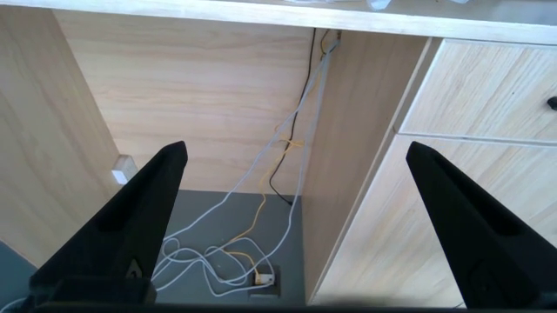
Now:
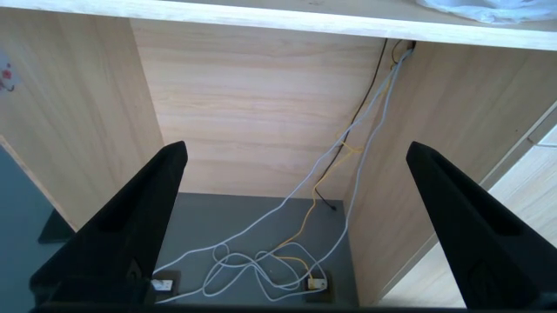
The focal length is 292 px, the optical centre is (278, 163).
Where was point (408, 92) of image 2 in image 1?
[335, 83]
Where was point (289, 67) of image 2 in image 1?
[221, 59]
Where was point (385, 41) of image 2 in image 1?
[314, 31]
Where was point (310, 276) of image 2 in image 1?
[256, 272]
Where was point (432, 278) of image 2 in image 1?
[358, 273]
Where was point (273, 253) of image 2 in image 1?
[223, 248]
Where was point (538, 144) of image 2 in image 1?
[398, 133]
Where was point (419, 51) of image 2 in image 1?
[344, 41]
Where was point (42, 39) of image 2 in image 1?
out of view
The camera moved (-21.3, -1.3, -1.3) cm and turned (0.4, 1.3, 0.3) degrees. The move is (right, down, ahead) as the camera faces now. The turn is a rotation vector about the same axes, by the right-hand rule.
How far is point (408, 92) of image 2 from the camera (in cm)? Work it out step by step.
Match in image 1: (335, 83)
Lens distortion: small
Without the rotation = (335, 83) rotated by (-0.4, -1.3, -0.3) degrees = (328, 85)
Disparity in x = 328 - 408 = -80 px
Pixels from centre = 328 - 278 = 50 px
Depth = (focal length * move right - pixels from centre * move ahead) / disparity = (292 * (-21.3) - 50 * (-1.3)) / (-80) = (-6219.6 - (-65)) / (-80) = -6154.6 / (-80) = 76.9 cm
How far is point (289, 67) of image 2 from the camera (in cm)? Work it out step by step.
Match in image 1: (221, 59)
Lens distortion: small
Without the rotation = (221, 59) rotated by (-0.4, -1.3, -0.3) degrees = (214, 61)
Disparity in x = 214 - 289 = -75 px
Pixels from centre = 214 - 278 = -64 px
Depth = (focal length * move right - pixels from centre * move ahead) / disparity = (292 * (-21.3) - (-64) * (-1.3)) / (-75) = (-6219.6 - 83.2) / (-75) = -6302.8 / (-75) = 84.0 cm
